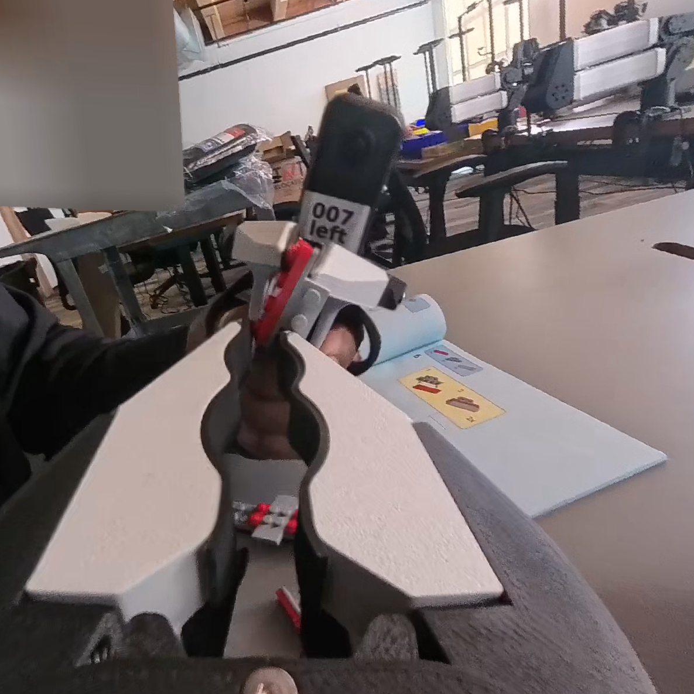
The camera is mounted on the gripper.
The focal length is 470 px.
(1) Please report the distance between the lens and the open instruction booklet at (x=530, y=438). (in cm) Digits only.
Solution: 29.4
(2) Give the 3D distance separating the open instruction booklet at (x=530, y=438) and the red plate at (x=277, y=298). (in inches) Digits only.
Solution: 8.4
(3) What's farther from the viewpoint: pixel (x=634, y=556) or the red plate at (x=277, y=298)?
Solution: pixel (x=634, y=556)
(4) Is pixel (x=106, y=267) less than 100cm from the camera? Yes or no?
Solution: No.
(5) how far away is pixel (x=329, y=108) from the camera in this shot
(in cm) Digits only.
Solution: 26.2
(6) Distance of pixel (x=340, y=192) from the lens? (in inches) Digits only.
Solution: 11.0
